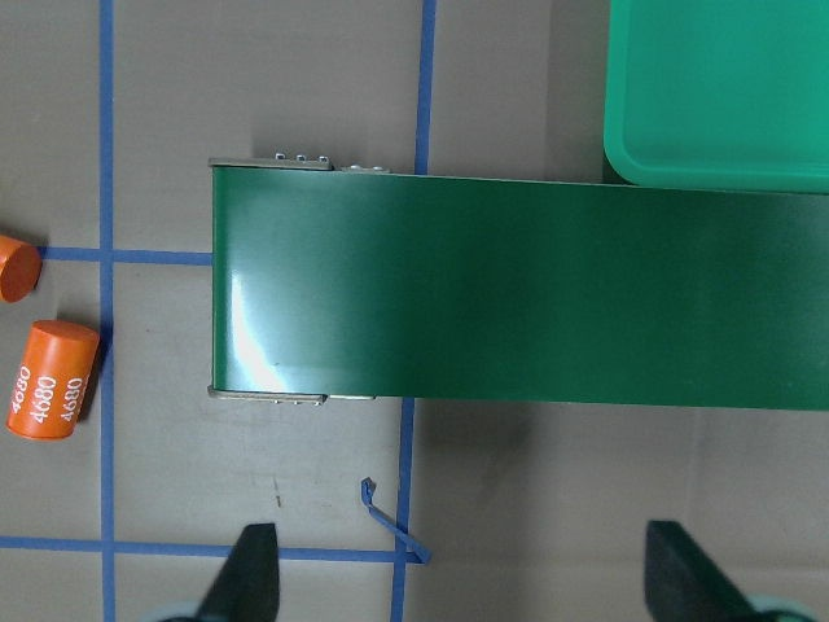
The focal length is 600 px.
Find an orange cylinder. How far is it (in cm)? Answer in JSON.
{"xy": [58, 355], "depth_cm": 43.2}
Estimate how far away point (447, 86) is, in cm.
45.7
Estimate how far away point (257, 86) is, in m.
0.45
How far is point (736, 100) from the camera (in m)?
0.46
